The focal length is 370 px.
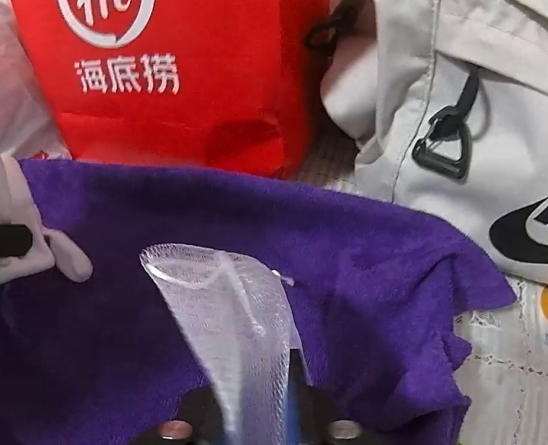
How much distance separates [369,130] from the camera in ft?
0.76

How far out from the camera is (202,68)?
206 mm

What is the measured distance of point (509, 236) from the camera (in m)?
0.18

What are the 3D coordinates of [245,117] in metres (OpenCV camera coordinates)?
(-0.017, -0.066, 0.223)

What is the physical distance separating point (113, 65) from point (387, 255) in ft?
0.71

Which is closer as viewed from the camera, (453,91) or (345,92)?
(453,91)

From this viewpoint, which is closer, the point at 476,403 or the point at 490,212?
the point at 476,403

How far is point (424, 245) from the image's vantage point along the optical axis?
187 mm

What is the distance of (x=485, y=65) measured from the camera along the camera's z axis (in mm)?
152

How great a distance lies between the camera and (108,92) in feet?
0.78

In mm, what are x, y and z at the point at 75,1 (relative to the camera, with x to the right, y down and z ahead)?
(-130, -156, 188)

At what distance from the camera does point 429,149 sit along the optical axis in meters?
0.19

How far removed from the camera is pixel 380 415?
142 millimetres

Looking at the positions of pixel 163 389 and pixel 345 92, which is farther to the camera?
pixel 345 92

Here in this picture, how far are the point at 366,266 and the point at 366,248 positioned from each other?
12 millimetres

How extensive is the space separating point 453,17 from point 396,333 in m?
0.17

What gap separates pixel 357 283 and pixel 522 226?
0.348 ft
